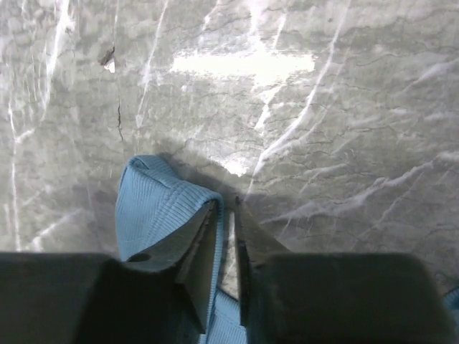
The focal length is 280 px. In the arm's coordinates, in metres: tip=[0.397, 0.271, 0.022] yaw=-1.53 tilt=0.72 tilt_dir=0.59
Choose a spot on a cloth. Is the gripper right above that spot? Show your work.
Cloth: at (156, 202)
Spot straight below the gripper: (229, 201)
Offset right in the image ≈ -0.031 m
Offset up in the image ≈ 0.003 m
Image right, in the arm's axes = (cos(yaw), sin(yaw)) = (cos(-1.53), sin(-1.53)) = (0.041, -0.999)
Image up, in the arm's axes = (-sin(yaw), cos(yaw)) = (0.999, 0.041)
Move = offset right × image right + offset up × image up = -0.031 × (0.041, -0.999) + 0.003 × (0.999, 0.041) = (0.002, 0.031) m
Target = tip + move = (0.397, 0.271) + (0.002, 0.031) = (0.399, 0.302) m
Distance to move = √(0.002² + 0.031²) = 0.031 m
Lined up (within 0.02 m)? 0.031 ≥ 0.02, so no
